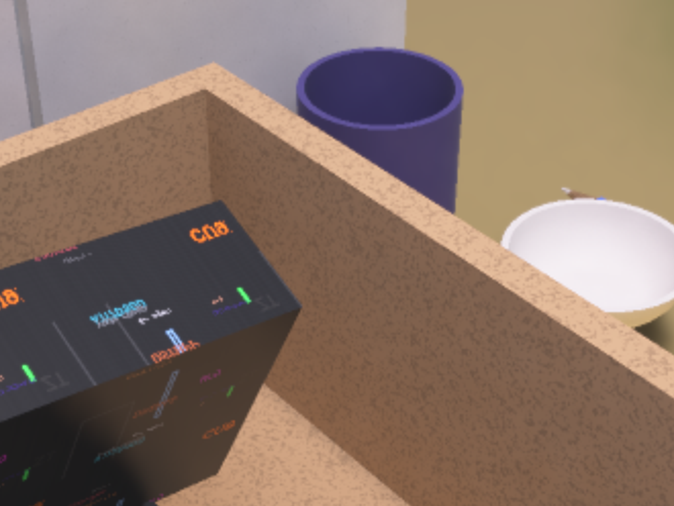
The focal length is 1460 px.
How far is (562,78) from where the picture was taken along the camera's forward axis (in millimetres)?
770

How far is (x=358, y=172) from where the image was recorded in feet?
1.544

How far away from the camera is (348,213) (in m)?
0.472

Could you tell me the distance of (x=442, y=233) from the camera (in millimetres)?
443
